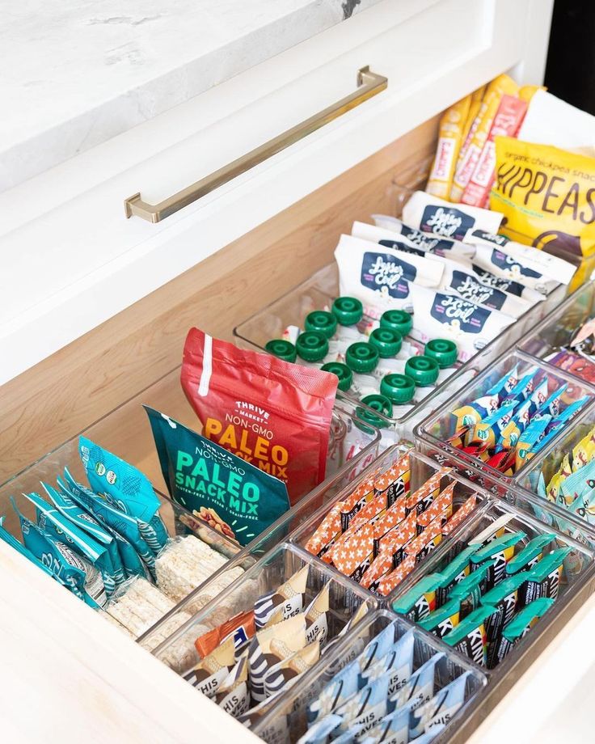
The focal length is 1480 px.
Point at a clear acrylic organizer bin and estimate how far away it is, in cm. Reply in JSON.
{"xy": [328, 293], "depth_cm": 161.7}
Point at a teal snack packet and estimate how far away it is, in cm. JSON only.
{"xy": [216, 482], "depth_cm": 133.1}
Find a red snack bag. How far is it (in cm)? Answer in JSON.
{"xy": [261, 407], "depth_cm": 135.4}
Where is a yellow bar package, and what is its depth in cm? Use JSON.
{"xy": [481, 132], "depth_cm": 167.4}
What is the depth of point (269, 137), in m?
1.37
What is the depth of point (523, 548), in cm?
123.4
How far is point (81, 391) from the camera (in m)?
1.41
